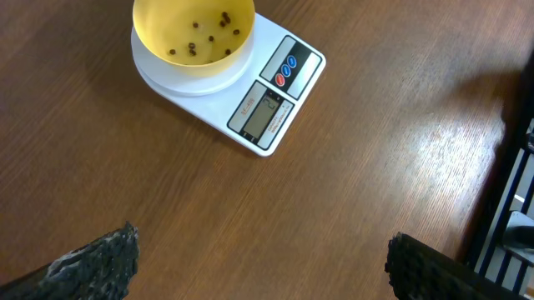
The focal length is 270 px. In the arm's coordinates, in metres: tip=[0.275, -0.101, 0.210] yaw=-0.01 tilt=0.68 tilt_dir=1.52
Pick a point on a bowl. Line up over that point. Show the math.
Bowl: pixel (193, 32)
Where the gripper would land: (260, 221)
Offset right in the image ≈ -0.079 m
Offset up in the image ≈ 0.211 m
Image right, in the arm's axes = (cos(yaw), sin(yaw)) = (cos(-0.01), sin(-0.01)) = (1.000, -0.010)
Image up, in the arm's axes = (-sin(yaw), cos(yaw)) = (0.010, 1.000)
Move = offset right * image right + offset up * image up = -0.079 * (1.000, -0.010) + 0.211 * (0.010, 1.000) = (-0.077, 0.212) m
New position = tip + move = (0.275, -0.101) + (-0.077, 0.212) = (0.198, 0.111) m
Distance to move = sqrt((-0.077)^2 + 0.212^2) = 0.226 m
Lined up already (within 0.02 m)? 0.226 >= 0.02, so no
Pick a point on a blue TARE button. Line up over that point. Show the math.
Blue TARE button: pixel (286, 71)
Where the gripper would land: (260, 221)
Offset right in the image ≈ 0.030 m
Offset up in the image ≈ 0.179 m
Image right, in the arm's axes = (cos(yaw), sin(yaw)) = (cos(-0.01), sin(-0.01)) = (1.000, -0.010)
Image up, in the arm's axes = (-sin(yaw), cos(yaw)) = (0.010, 1.000)
Move = offset right * image right + offset up * image up = 0.030 * (1.000, -0.010) + 0.179 * (0.010, 1.000) = (0.032, 0.179) m
New position = tip + move = (0.275, -0.101) + (0.032, 0.179) = (0.307, 0.078) m
Distance to move = sqrt(0.032^2 + 0.179^2) = 0.182 m
Lined up already (within 0.02 m)? 0.182 >= 0.02, so no
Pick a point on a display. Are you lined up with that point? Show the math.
Display: pixel (265, 109)
Where the gripper would land: (260, 221)
Offset right in the image ≈ 0.005 m
Offset up in the image ≈ 0.129 m
Image right, in the arm's axes = (cos(yaw), sin(yaw)) = (cos(-0.01), sin(-0.01)) = (1.000, -0.010)
Image up, in the arm's axes = (-sin(yaw), cos(yaw)) = (0.010, 1.000)
Move = offset right * image right + offset up * image up = 0.005 * (1.000, -0.010) + 0.129 * (0.010, 1.000) = (0.006, 0.129) m
New position = tip + move = (0.275, -0.101) + (0.006, 0.129) = (0.281, 0.028) m
Distance to move = sqrt(0.006^2 + 0.129^2) = 0.129 m
Lined up (within 0.02 m)? 0.129 >= 0.02, so no
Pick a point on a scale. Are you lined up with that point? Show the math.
Scale: pixel (247, 100)
Where the gripper would land: (260, 221)
Offset right in the image ≈ -0.016 m
Offset up in the image ≈ 0.139 m
Image right, in the arm's axes = (cos(yaw), sin(yaw)) = (cos(-0.01), sin(-0.01)) = (1.000, -0.010)
Image up, in the arm's axes = (-sin(yaw), cos(yaw)) = (0.010, 1.000)
Move = offset right * image right + offset up * image up = -0.016 * (1.000, -0.010) + 0.139 * (0.010, 1.000) = (-0.015, 0.139) m
New position = tip + move = (0.275, -0.101) + (-0.015, 0.139) = (0.260, 0.038) m
Distance to move = sqrt((-0.015)^2 + 0.139^2) = 0.140 m
Lined up (within 0.02 m)? 0.140 >= 0.02, so no
